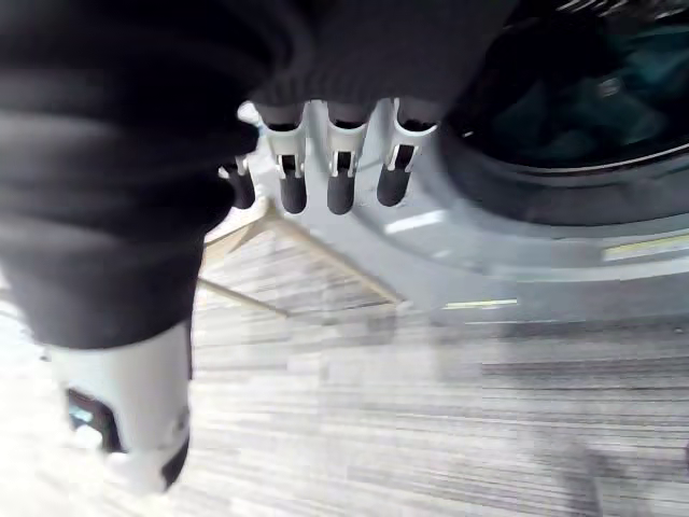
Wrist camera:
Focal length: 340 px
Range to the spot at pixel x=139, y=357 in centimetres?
7.2 cm from the camera.
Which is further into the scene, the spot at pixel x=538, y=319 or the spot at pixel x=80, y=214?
It's the spot at pixel x=538, y=319.
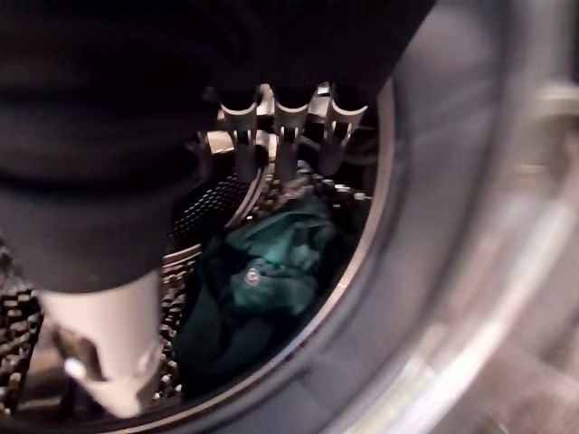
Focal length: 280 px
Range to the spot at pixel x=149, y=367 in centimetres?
12.4 cm from the camera.
